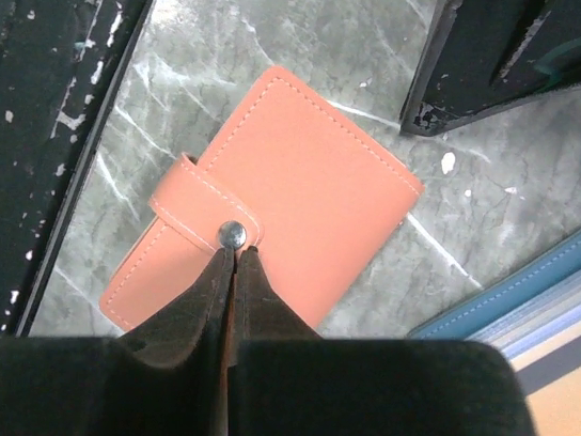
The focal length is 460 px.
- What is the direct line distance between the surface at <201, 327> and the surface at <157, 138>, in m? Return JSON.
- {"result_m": 0.120}
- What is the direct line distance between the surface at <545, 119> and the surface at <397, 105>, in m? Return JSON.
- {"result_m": 0.059}
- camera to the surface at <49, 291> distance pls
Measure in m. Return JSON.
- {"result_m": 0.197}
